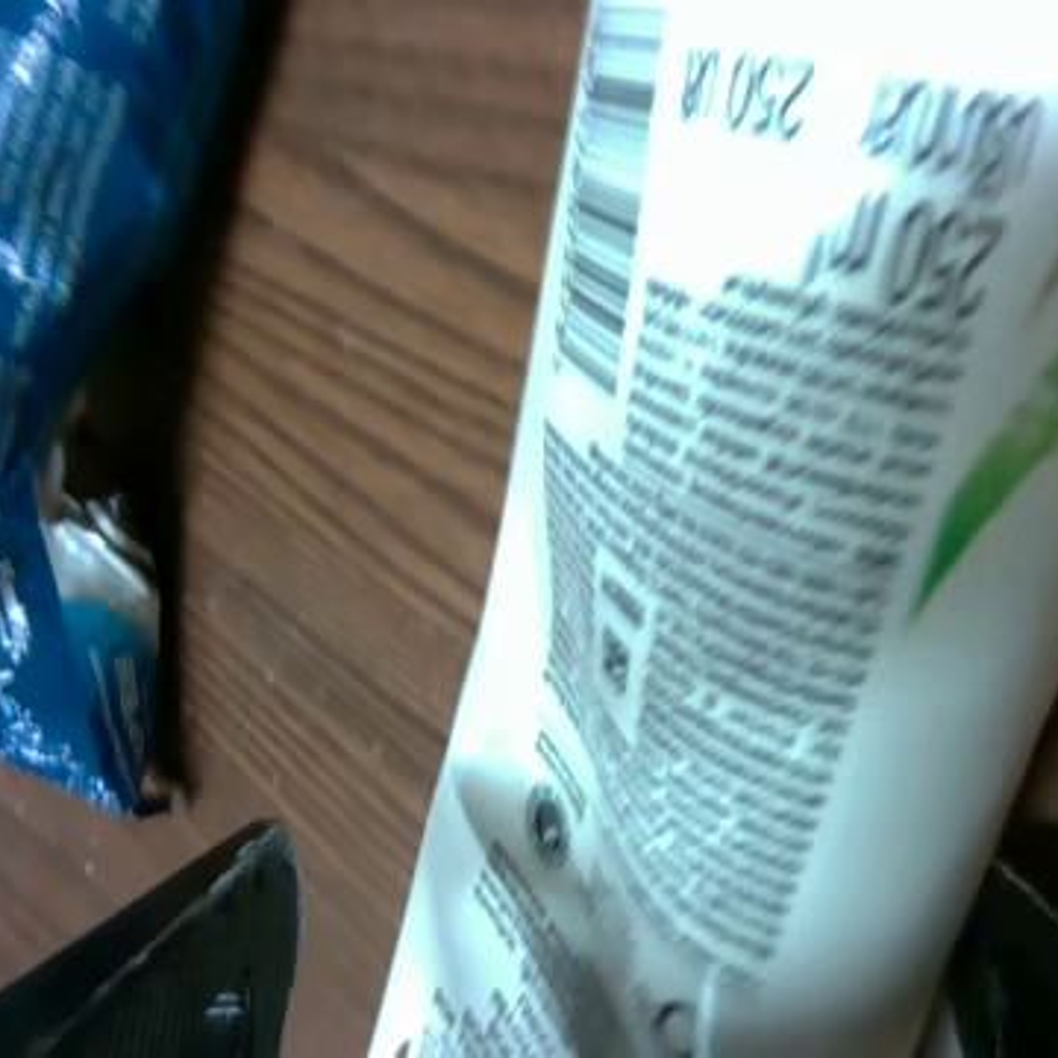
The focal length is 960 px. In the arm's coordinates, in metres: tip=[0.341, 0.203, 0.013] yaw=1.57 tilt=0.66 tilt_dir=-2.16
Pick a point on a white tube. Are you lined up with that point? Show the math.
White tube: at (909, 195)
Going straight down, the gripper lands at: (615, 874)
Offset right in the image ≈ 0.035 m
Offset up in the image ≈ 0.056 m
Image right, in the arm's axes = (cos(yaw), sin(yaw)) = (cos(1.57), sin(1.57)) = (0.001, 1.000)
Image up, in the arm's axes = (-sin(yaw), cos(yaw)) = (-1.000, 0.001)
Move = offset right × image right + offset up × image up = 0.035 × (0.001, 1.000) + 0.056 × (-1.000, 0.001) = (-0.056, 0.035) m
Goal = tip + move = (0.341, 0.203) + (-0.056, 0.035) = (0.285, 0.238) m
Distance to move = √((-0.056)² + 0.035²) = 0.066 m
Lined up (within 0.02 m)? 0.066 ≥ 0.02, so no
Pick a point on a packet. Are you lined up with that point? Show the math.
Packet: at (74, 101)
Going straight down, the gripper lands at: (615, 874)
Offset right in the image ≈ -0.092 m
Offset up in the image ≈ 0.092 m
Image right, in the arm's axes = (cos(yaw), sin(yaw)) = (cos(1.57), sin(1.57)) = (0.001, 1.000)
Image up, in the arm's axes = (-sin(yaw), cos(yaw)) = (-1.000, 0.001)
Move = offset right × image right + offset up × image up = -0.092 × (0.001, 1.000) + 0.092 × (-1.000, 0.001) = (-0.092, -0.092) m
Goal = tip + move = (0.341, 0.203) + (-0.092, -0.092) = (0.249, 0.111) m
Distance to move = √((-0.092)² + (-0.092)²) = 0.130 m
Lined up (within 0.02 m)? 0.130 ≥ 0.02, so no
